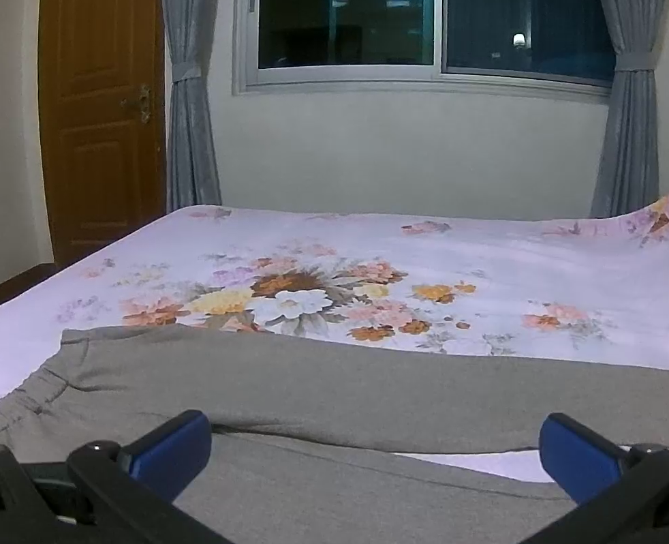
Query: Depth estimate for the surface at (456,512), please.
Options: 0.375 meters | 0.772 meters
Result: 0.375 meters
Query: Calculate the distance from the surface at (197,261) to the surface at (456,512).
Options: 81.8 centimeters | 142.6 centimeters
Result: 81.8 centimeters
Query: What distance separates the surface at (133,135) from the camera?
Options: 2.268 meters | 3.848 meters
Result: 2.268 meters
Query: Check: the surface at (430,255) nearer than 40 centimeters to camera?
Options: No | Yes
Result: No
